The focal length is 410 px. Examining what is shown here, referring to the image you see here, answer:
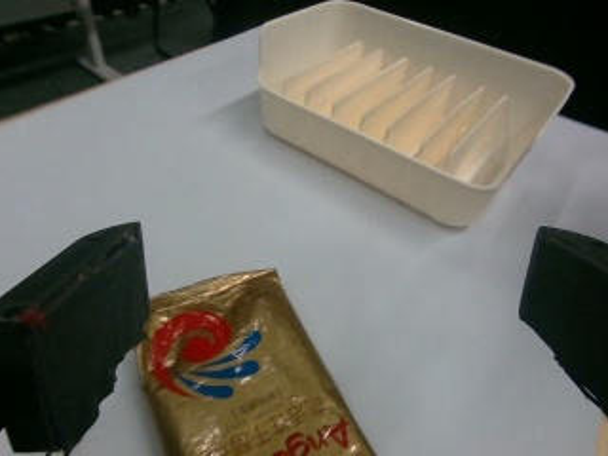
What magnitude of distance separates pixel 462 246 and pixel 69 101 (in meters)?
0.393

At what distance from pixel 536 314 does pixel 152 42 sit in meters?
2.276

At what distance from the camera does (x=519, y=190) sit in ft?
1.225

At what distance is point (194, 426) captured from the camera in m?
0.184

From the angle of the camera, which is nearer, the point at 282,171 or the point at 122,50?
the point at 282,171

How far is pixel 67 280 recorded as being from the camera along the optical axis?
62 millimetres

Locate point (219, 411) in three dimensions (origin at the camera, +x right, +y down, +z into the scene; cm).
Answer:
(-3.9, 8.5, 18.9)

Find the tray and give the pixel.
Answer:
[411,105]

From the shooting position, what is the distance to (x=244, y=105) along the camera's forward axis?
1.410 feet

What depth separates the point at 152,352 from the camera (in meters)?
0.209

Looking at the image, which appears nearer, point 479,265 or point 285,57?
point 479,265

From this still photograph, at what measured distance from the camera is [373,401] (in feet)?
0.745

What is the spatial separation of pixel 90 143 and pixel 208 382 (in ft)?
0.869

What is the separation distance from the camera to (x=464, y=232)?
32.8 cm

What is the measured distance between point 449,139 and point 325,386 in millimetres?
221

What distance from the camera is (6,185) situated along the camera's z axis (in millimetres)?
316

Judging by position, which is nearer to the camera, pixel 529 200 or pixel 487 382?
pixel 487 382

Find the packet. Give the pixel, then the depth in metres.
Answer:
(246, 379), 0.202 metres

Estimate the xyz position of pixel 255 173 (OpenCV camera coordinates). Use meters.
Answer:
(-0.041, -0.046, 0.353)
